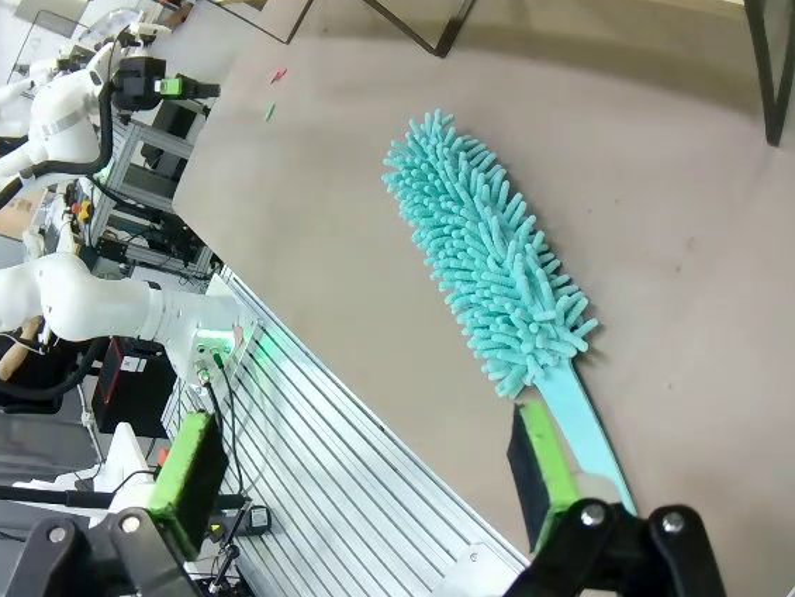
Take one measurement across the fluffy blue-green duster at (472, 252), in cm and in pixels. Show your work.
Real span ≈ 10.7 cm
Edge pixels: (433, 278), (532, 215)
Span in pixels = √((532 − 433)² + (278 − 215)²) = 117 px
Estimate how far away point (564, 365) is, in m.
0.371
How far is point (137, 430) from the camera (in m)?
2.341
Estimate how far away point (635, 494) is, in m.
0.318
